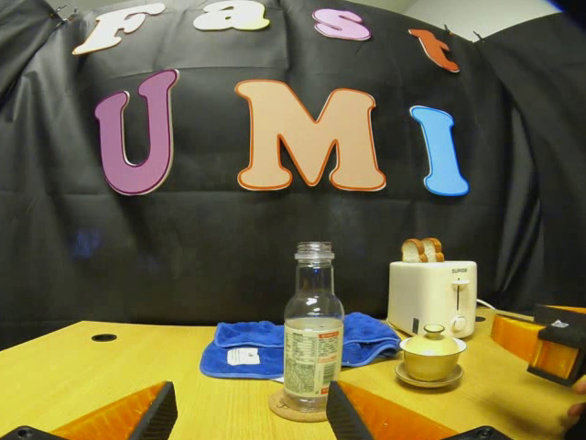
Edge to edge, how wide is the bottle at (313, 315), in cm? Around 5.5 cm.
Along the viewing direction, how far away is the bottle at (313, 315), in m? Around 0.262 m.
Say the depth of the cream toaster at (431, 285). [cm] Around 42.5 cm.
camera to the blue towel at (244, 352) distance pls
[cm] Around 45.2 cm.
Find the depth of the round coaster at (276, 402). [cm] Around 29.2 cm.
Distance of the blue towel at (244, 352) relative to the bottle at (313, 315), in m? Around 0.232 m.
